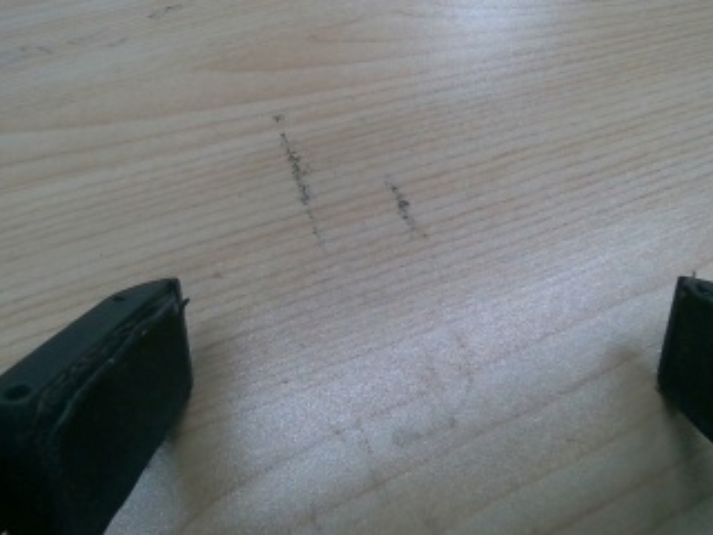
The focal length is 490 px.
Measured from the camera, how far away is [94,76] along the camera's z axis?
13.9cm

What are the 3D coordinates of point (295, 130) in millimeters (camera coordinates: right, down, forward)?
(-16, -36, 127)

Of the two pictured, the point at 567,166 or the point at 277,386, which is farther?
the point at 567,166

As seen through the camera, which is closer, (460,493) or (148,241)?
(460,493)

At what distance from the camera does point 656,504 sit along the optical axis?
85 mm

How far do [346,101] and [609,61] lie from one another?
0.076 m

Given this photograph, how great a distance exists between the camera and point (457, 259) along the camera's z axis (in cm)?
10.8

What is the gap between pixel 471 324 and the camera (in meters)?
0.101

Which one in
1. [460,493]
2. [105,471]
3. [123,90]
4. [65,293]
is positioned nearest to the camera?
[105,471]

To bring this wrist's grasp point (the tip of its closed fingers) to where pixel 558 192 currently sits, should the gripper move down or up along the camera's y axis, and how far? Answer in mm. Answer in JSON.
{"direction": "up", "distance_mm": 26}

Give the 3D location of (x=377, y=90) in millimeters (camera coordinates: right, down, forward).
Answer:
(6, -49, 132)

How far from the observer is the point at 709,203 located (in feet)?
0.368

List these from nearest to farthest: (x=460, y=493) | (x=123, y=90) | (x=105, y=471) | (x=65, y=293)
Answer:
1. (x=105, y=471)
2. (x=460, y=493)
3. (x=65, y=293)
4. (x=123, y=90)

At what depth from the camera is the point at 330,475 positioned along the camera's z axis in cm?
9.0

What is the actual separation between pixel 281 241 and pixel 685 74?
0.396ft

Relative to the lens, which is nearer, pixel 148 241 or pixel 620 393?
pixel 620 393

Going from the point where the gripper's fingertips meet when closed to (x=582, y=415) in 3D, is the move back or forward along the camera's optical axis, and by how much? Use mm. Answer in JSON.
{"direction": "back", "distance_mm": 21}

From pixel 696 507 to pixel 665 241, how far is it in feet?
0.182

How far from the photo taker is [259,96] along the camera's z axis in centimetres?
13.3

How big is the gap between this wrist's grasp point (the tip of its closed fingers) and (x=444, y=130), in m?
0.046

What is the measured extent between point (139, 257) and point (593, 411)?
10.3cm

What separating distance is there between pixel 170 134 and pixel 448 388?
95 millimetres

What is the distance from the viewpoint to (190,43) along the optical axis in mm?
144

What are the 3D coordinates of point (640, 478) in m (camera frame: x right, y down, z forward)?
(0.052, 0.039, 0.087)

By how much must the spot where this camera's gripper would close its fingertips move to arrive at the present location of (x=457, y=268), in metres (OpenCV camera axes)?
(0.009, -0.007, -0.006)

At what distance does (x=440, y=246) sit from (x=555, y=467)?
0.051 m

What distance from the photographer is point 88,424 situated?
0.200 feet
